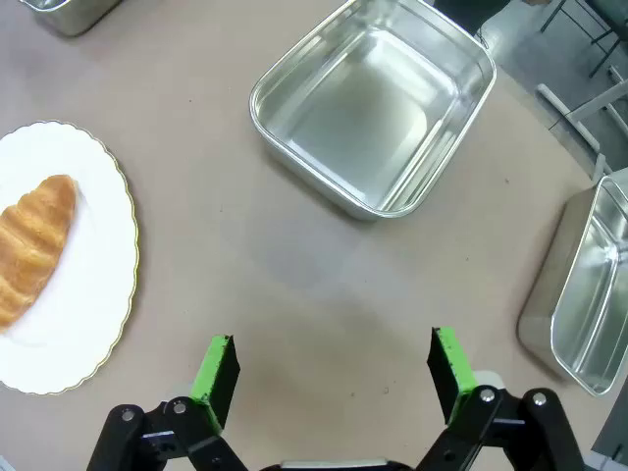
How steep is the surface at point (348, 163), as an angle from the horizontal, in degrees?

Around 1°

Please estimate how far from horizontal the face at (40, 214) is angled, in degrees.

Around 19°

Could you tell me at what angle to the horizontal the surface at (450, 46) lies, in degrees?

Around 81°

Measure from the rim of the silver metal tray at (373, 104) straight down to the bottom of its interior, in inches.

Around 2.1 inches

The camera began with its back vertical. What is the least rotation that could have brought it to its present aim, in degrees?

Around 79°

